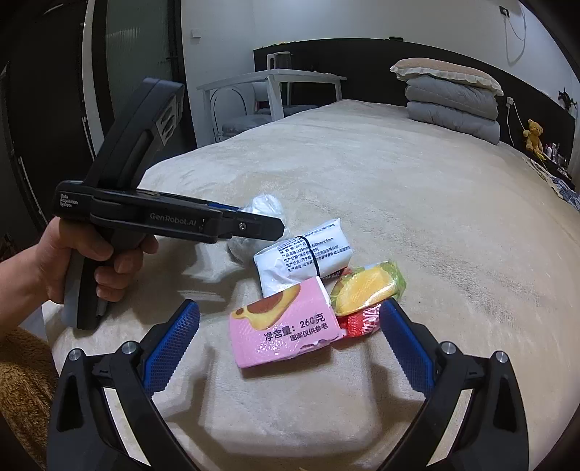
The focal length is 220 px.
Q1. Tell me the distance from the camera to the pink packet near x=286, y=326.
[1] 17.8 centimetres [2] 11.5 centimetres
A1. [2] 11.5 centimetres

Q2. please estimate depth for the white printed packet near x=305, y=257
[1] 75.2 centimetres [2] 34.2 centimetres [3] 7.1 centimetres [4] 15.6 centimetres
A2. [4] 15.6 centimetres

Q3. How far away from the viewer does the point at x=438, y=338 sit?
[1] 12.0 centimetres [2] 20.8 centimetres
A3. [1] 12.0 centimetres

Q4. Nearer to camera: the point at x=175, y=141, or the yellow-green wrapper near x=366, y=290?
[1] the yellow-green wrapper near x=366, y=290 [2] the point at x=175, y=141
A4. [1] the yellow-green wrapper near x=366, y=290

